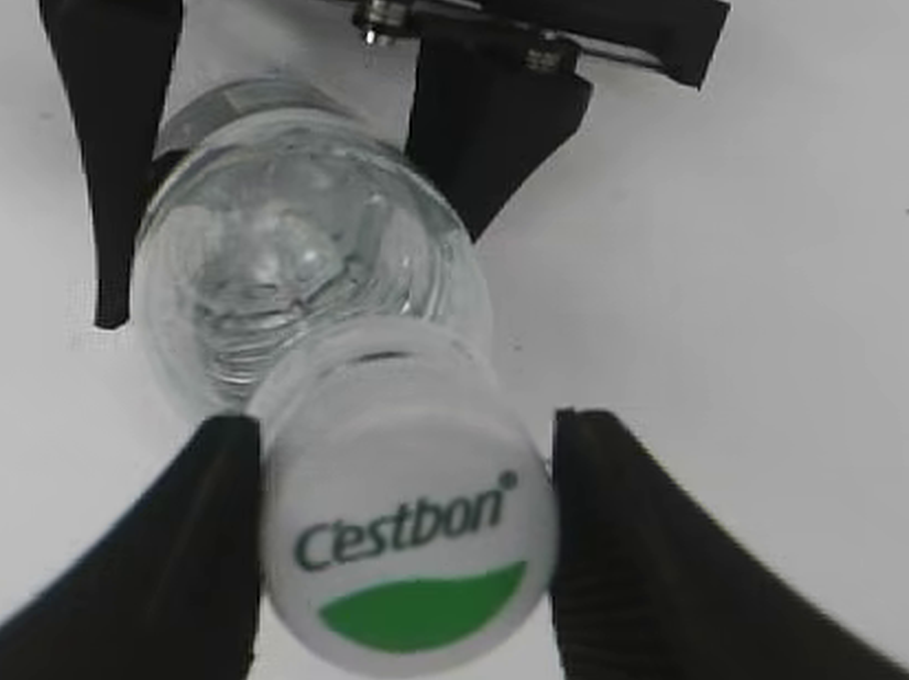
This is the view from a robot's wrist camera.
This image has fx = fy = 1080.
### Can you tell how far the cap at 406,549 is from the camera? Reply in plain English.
Around 4.1 inches.

